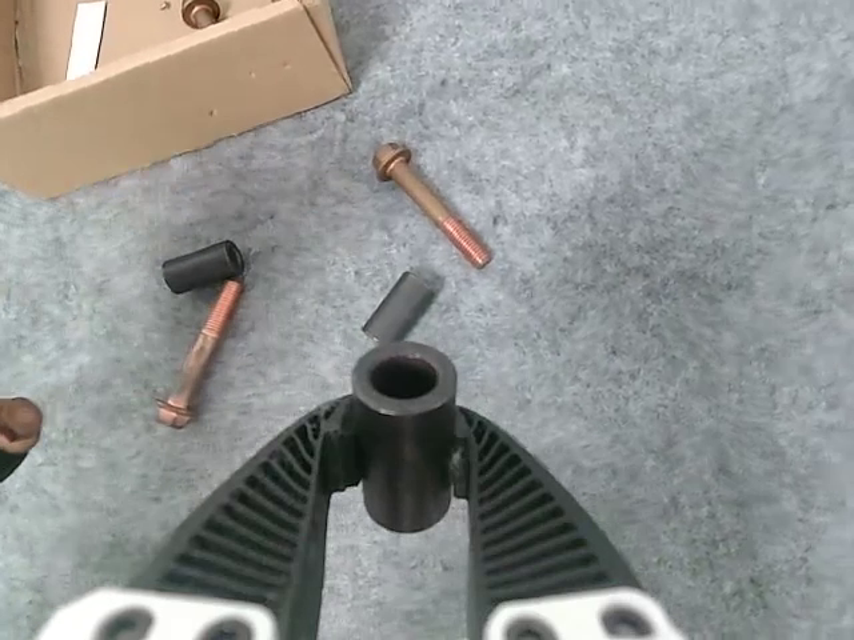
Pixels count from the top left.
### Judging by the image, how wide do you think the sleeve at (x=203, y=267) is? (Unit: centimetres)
1.8 cm.

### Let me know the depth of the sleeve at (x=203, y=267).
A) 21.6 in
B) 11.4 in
B)

